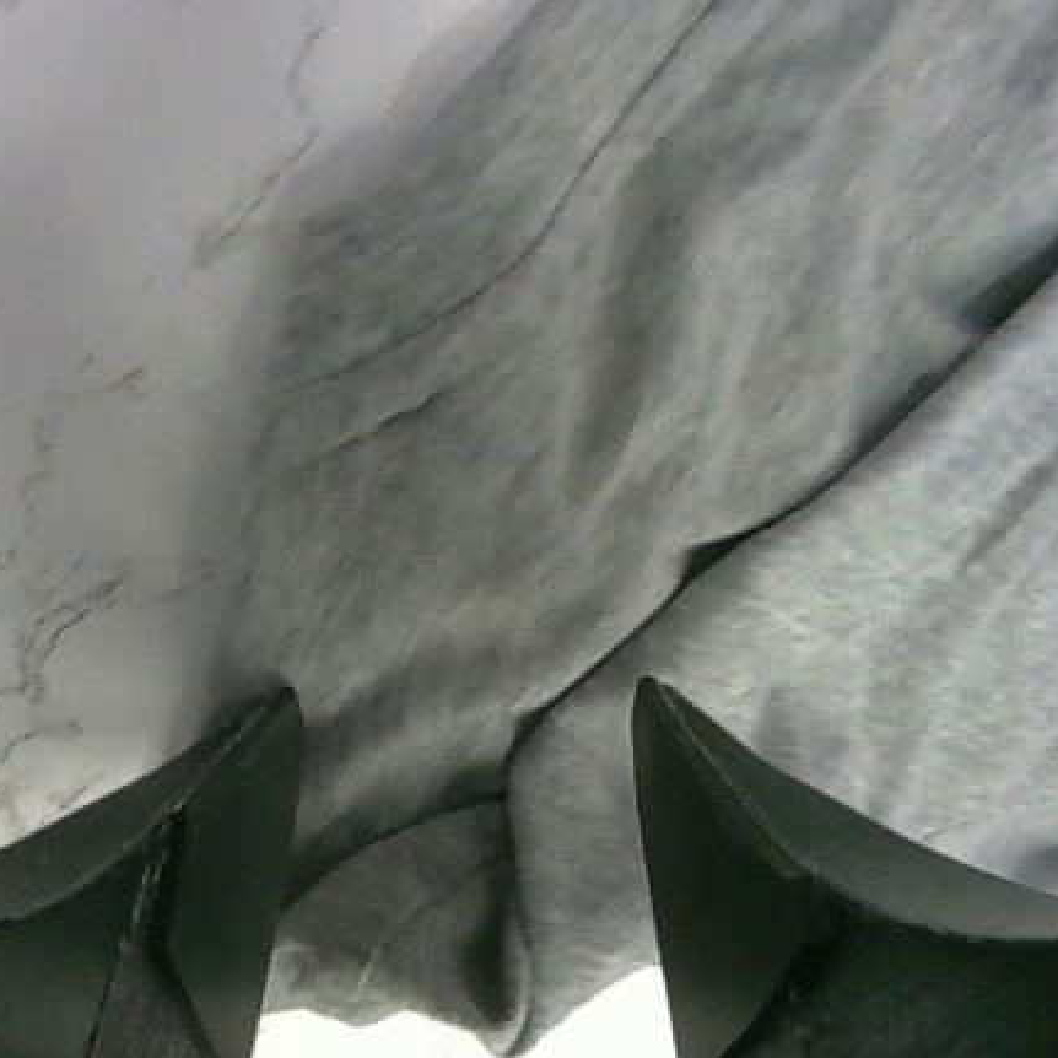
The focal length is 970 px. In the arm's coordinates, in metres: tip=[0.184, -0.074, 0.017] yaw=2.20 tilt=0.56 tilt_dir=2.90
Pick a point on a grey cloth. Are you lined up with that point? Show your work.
Grey cloth: pixel (693, 288)
Spot straight below the gripper: (436, 682)
Error right in the picture ≈ 0.042 m
Error up in the picture ≈ 0.058 m
Picture right, in the arm's axes = (cos(yaw), sin(yaw)) = (cos(2.20), sin(2.20)) = (-0.589, 0.808)
Picture up, in the arm's axes = (-sin(yaw), cos(yaw)) = (-0.808, -0.589)
Move = error right × picture right + error up × picture up = 0.042 × (-0.589, 0.808) + 0.058 × (-0.808, -0.589) = (-0.072, 0.000) m
Target = tip + move = (0.184, -0.074) + (-0.072, 0.000) = (0.112, -0.074) m
Distance to move = √((-0.072)² + 0.000²) = 0.072 m
Lined up (within 0.02 m)? 0.072 ≥ 0.02, so no
